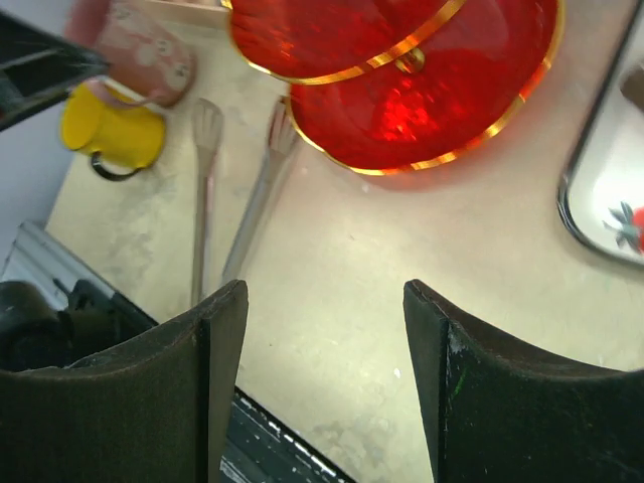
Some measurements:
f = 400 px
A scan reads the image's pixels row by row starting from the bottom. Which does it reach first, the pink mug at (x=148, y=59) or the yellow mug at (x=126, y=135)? the yellow mug
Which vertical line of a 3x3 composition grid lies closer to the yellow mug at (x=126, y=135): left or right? left
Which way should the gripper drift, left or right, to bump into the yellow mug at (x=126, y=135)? left
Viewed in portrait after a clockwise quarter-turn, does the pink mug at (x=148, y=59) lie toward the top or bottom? top
